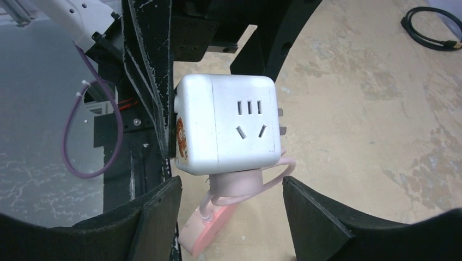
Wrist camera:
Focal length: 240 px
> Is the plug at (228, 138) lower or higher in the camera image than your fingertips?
higher
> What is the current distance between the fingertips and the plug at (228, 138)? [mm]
29
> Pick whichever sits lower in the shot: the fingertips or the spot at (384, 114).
the fingertips
